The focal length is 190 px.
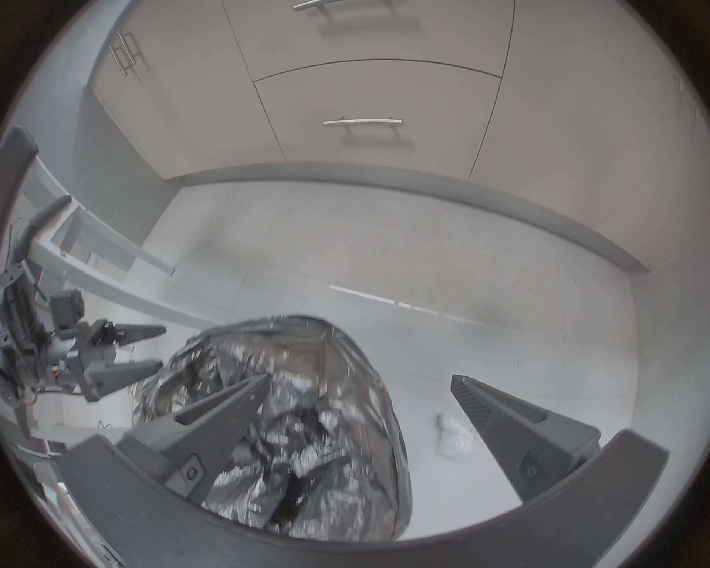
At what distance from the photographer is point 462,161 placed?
31.6cm

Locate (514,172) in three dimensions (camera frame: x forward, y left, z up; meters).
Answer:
(0.285, -0.324, 0.225)

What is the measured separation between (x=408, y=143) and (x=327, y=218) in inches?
10.58

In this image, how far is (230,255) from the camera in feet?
1.606

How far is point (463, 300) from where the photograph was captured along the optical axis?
368 mm

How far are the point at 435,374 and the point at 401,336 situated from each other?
0.318ft

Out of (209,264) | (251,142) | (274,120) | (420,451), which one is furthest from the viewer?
(209,264)

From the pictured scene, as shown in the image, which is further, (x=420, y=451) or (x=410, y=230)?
(x=410, y=230)

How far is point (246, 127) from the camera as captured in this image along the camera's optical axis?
356mm

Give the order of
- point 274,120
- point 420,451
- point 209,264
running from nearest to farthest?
1. point 420,451
2. point 274,120
3. point 209,264

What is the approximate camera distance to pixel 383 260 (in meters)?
0.425

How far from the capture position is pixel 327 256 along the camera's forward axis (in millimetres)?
445

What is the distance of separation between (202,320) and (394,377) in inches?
19.18

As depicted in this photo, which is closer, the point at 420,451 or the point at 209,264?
the point at 420,451

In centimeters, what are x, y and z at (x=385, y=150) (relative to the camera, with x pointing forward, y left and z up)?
(35.5, -6.6, 28.4)

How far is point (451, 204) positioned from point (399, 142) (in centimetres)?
23.5

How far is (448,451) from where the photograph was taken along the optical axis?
0.246 m

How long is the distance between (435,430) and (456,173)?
514mm

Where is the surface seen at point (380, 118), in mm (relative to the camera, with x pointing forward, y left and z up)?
(282, -47, 302)

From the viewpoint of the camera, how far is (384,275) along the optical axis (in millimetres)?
410

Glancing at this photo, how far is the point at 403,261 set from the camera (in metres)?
0.417

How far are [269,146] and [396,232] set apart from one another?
0.400 m
